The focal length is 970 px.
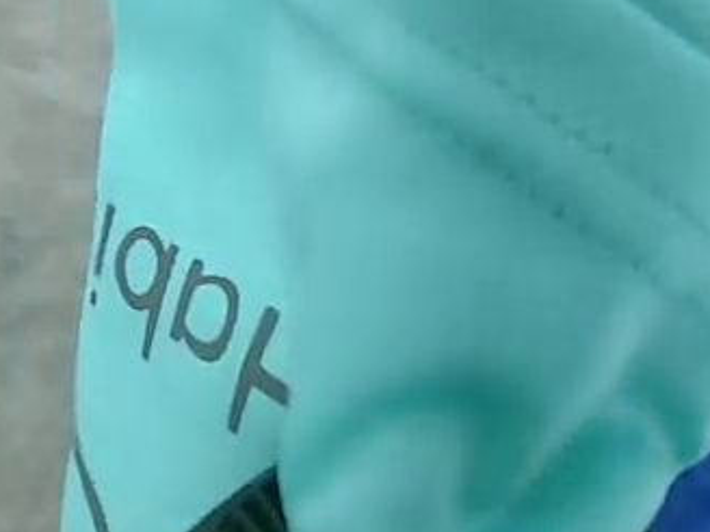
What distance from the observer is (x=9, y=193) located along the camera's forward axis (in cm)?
28.2

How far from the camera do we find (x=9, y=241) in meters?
0.279

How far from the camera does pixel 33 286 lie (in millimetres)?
277

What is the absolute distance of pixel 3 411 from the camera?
0.266m

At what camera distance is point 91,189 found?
0.288 meters

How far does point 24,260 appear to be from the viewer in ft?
0.913
